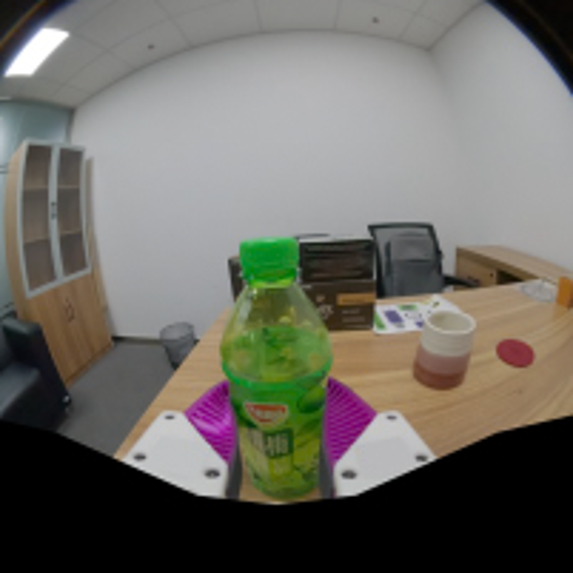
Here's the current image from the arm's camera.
Check whether the distance from the camera to pixel (115, 243) is below 110 cm. (Y/N)
Answer:
N.
Measure pixel (360, 195) to pixel (101, 121), straight line.
Answer:
247 cm.
Find the distance between pixel (360, 195) and the camera.
Answer:
156 cm.
How far from pixel (115, 243) is pixel (411, 192)?
Answer:
241 cm.
